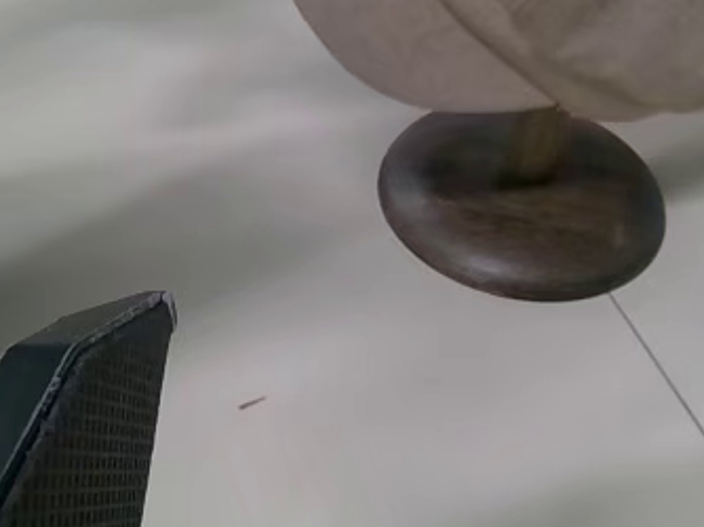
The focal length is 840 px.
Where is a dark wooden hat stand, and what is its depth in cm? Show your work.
Pixel: (530, 205)
Opposite edges: (382, 205), (662, 205)
Apparent size = 662 - 382 = 280 px
Actual size ≈ 14.8 cm
Distance from the camera = focal length × actual size / apparent size = 840 × 14.8 / 280 = 44.4 cm
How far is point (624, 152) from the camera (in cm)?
46.3
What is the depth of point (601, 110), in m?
0.335
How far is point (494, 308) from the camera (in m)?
0.397
